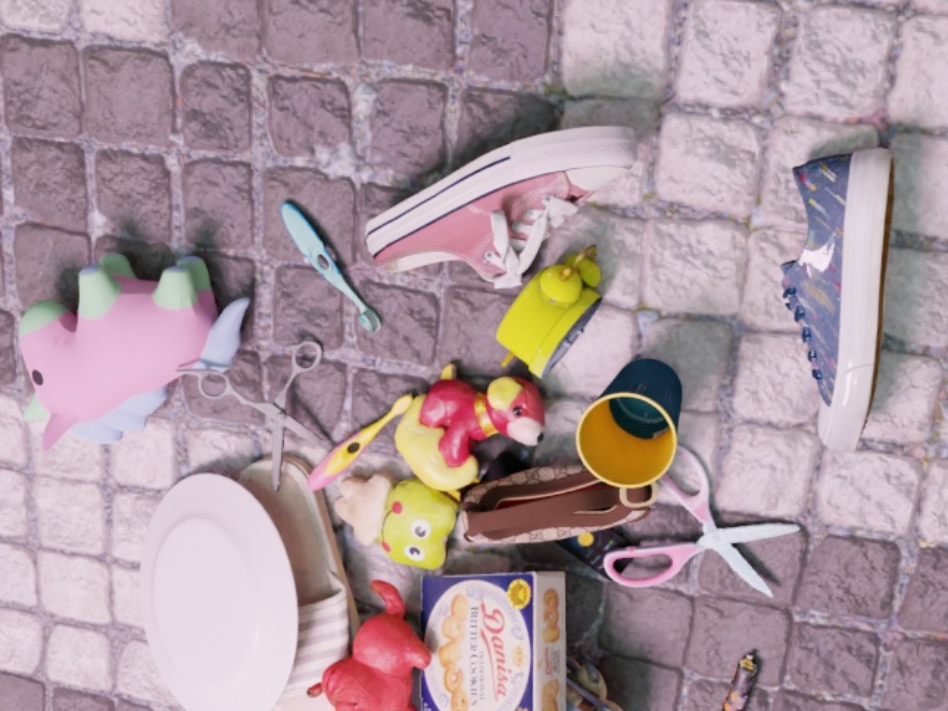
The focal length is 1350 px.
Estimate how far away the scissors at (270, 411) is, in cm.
120.4
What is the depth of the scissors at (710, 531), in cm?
116.4
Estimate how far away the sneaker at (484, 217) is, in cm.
106.7
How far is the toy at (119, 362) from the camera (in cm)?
120.5
